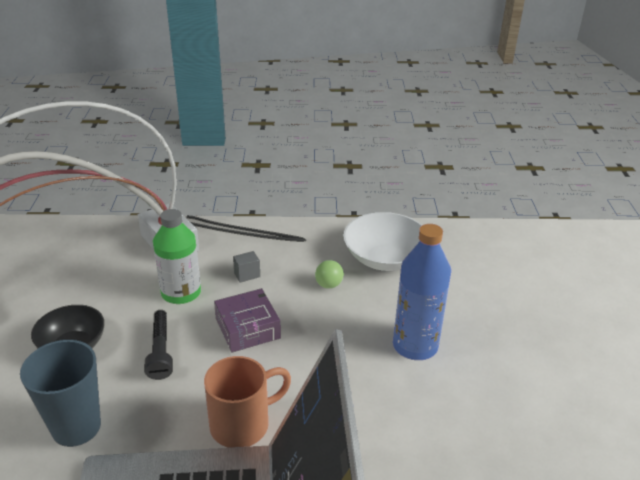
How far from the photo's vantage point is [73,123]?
3064mm

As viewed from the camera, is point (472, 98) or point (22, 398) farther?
point (472, 98)

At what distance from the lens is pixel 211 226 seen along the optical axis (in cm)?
121.5

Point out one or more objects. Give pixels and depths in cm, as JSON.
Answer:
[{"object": "bottle", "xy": [422, 296], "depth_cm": 90.2}, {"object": "bowl", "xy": [69, 325], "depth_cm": 100.2}]

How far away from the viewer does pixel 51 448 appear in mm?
841

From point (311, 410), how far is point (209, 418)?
6.75 inches

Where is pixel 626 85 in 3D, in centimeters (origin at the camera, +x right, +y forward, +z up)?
(155.8, 351.2, 78.6)

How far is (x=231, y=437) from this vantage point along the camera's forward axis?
0.834 m

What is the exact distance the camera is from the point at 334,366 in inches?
27.69

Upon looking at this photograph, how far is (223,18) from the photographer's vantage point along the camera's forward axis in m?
3.519

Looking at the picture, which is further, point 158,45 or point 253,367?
point 158,45

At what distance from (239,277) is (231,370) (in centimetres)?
25.1

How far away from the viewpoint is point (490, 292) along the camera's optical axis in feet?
3.586

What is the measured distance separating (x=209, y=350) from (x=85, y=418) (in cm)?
20.7

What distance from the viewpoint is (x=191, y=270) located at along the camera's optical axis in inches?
40.68

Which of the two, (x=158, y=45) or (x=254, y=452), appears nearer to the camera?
(x=254, y=452)

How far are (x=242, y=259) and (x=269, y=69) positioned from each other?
2.672m

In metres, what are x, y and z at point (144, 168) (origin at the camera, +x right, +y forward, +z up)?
(-0.701, 2.760, 0.286)
